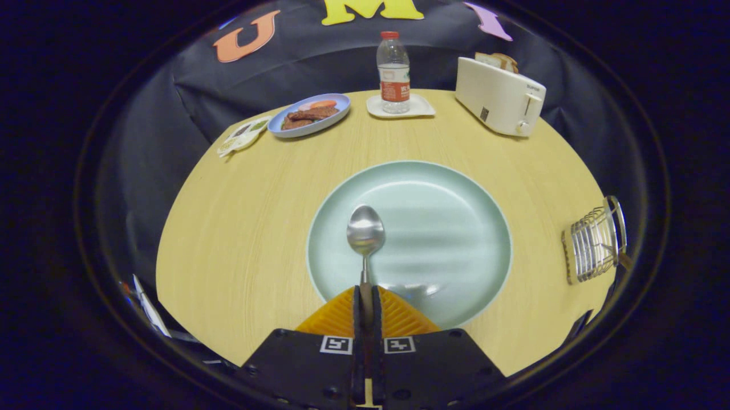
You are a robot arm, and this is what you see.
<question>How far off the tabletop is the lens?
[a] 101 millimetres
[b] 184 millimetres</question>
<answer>[b]</answer>
